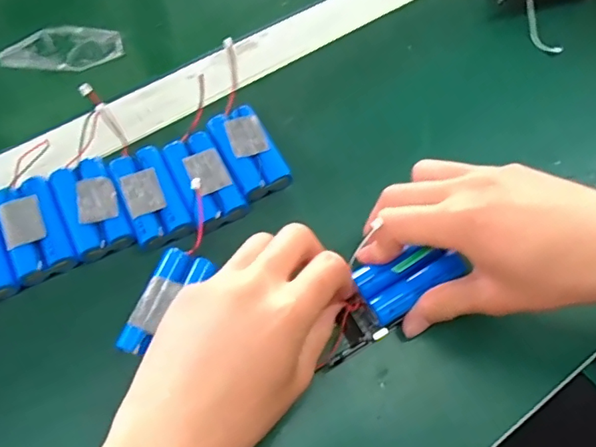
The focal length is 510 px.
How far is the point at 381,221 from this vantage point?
27.9 centimetres

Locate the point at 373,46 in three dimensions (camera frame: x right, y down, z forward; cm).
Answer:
(6.1, -14.4, 41.8)

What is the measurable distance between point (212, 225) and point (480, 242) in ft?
0.542

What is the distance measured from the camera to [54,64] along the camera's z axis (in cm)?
40.1

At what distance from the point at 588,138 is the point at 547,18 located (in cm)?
11.5

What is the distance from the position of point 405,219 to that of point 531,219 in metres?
0.061

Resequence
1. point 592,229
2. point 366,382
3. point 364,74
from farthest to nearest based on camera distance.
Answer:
point 364,74
point 366,382
point 592,229

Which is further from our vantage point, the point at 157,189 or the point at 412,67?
the point at 412,67

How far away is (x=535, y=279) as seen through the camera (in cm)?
25.2

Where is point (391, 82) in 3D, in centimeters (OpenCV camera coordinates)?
(7.5, -11.4, 41.3)

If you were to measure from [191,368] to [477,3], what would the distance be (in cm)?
38.7

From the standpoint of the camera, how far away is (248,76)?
0.389m

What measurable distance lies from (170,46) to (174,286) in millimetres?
920

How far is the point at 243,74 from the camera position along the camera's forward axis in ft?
1.279

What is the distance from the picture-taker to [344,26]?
42.7 centimetres

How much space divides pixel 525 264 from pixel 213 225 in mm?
186

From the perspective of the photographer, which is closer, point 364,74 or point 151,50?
point 364,74

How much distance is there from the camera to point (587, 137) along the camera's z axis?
398 millimetres

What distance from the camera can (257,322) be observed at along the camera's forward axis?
22.3 cm

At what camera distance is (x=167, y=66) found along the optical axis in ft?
3.693

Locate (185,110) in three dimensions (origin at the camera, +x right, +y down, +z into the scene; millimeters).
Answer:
(-83, -84, 381)

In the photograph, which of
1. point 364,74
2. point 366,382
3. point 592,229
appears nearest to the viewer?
point 592,229

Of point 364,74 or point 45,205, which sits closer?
point 45,205
